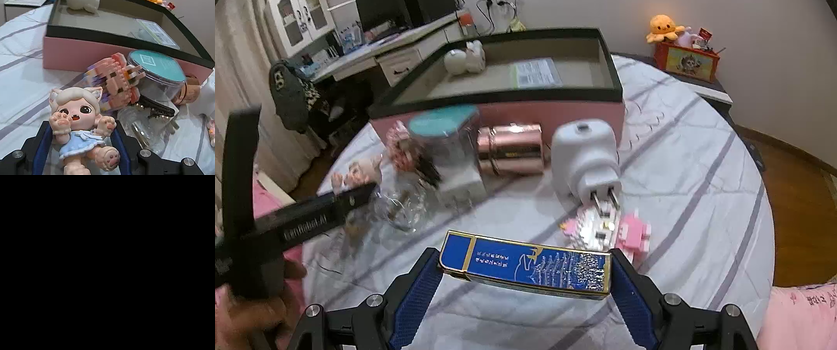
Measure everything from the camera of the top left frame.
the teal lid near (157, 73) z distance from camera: 14.2 centimetres.
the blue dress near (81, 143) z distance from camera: 9.2 centimetres.
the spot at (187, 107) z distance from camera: 21.3 centimetres.
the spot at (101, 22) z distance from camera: 28.5 centimetres.
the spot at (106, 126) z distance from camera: 10.1 centimetres.
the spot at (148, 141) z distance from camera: 13.5 centimetres.
